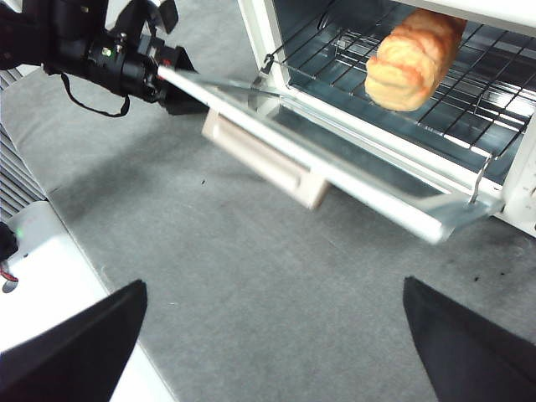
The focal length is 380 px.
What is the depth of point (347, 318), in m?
0.335
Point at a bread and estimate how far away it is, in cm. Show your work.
Pixel: (409, 59)
Endpoints: (384, 38), (443, 77)
Size in the image = √((443 - 384)² + (77 - 38)²) = 71 px
True size ≈ 5.9 cm
Distance = focal length · true size / size in the image = 380 · 5.9 / 71 = 31.6 cm
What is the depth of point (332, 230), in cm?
38.9
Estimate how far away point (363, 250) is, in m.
0.369
